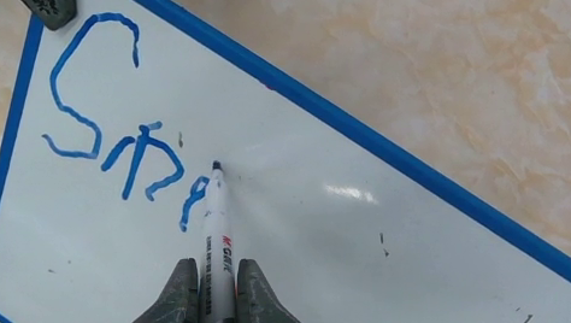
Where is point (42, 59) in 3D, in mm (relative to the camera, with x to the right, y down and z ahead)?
(-94, -40, 197)

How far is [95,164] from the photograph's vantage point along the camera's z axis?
21.2 cm

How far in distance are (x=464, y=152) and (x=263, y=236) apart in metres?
0.228

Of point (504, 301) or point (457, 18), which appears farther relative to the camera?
point (457, 18)

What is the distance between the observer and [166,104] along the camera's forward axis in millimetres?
191

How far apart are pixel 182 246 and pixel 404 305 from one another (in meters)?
0.093

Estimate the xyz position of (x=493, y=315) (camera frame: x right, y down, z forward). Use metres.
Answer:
(0.076, 0.056, 0.194)

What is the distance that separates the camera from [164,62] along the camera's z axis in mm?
183

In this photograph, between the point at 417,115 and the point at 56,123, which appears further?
the point at 417,115

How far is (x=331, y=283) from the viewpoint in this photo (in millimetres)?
206

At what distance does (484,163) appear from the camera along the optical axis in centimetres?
38.6

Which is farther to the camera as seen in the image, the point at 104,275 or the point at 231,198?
the point at 104,275

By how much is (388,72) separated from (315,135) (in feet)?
0.738

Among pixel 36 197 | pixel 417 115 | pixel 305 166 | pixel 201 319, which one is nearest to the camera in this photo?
pixel 201 319

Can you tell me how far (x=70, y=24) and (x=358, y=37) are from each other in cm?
24.6

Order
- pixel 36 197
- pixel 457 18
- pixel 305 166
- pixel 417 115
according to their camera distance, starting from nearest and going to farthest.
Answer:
1. pixel 305 166
2. pixel 36 197
3. pixel 417 115
4. pixel 457 18

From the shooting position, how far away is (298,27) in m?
0.385

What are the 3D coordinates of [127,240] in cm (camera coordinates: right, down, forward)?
(-7.1, 3.5, 22.6)

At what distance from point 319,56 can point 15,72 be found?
0.688 ft

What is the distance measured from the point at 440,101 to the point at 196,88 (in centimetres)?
25.2

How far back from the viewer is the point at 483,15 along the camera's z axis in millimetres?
418

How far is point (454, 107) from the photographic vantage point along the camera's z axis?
0.393 metres

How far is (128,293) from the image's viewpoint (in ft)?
0.792
